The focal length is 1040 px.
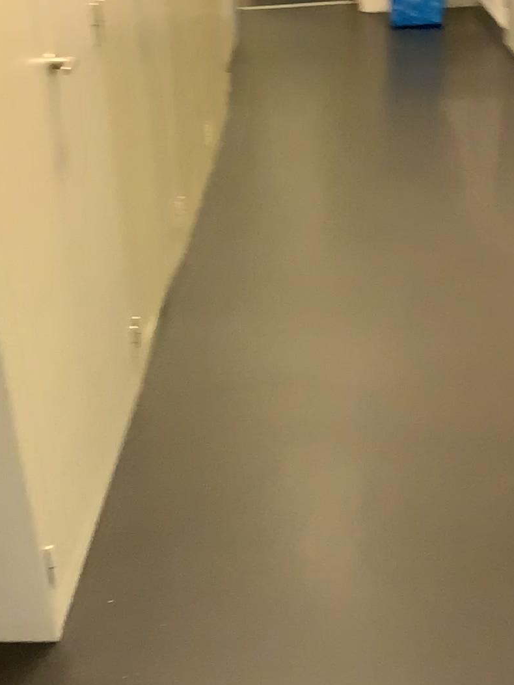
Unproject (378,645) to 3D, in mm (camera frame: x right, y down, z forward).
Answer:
(224, 559, 1886)

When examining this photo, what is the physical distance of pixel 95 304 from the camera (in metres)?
2.35

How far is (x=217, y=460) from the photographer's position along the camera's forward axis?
249 cm

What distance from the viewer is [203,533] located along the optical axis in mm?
2229

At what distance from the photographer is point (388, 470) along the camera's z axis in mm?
2405

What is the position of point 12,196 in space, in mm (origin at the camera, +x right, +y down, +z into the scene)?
(-419, -250, 1783)

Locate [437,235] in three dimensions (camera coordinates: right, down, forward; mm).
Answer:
(648, -383, 3770)

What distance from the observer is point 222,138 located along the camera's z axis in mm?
5041

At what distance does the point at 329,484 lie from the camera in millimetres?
2365

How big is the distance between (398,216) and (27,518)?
8.10 ft

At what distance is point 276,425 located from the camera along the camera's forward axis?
2615 mm

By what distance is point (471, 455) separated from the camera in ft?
8.02

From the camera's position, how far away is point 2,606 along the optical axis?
1.90 metres

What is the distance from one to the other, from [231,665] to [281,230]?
2.28 m
